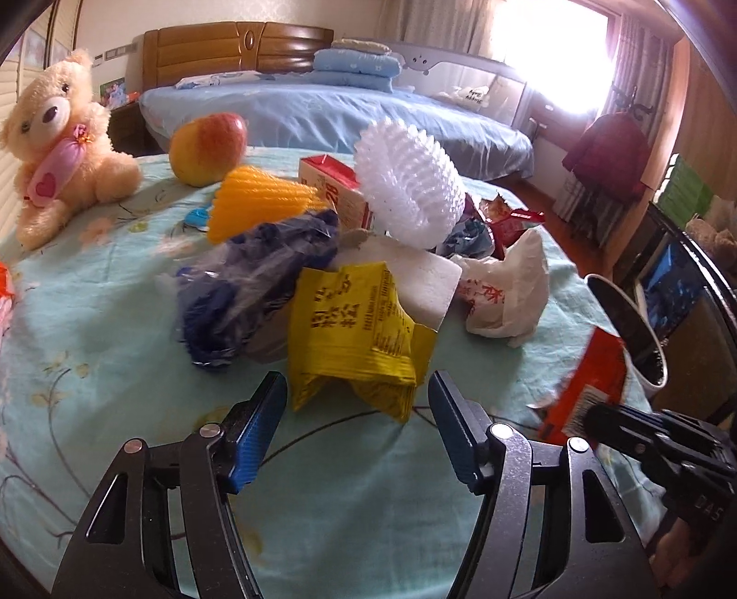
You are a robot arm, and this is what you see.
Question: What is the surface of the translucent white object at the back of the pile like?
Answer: It is covered all over in small, rounded bumps.

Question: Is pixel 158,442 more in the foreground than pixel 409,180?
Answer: Yep

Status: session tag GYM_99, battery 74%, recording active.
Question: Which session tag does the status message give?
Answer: GYM_99

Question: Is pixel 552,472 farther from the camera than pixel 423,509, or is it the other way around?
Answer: Pixel 423,509

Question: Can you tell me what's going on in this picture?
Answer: A black gripper reaches toward a pile of wrappers and other small items on a floral cloth, with a teddy bear to the left and a bed in the background.

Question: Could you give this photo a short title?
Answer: Gripper Over a Cluttered Bedroom Table

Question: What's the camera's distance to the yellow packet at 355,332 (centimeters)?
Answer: Roughly 10.2 centimetres

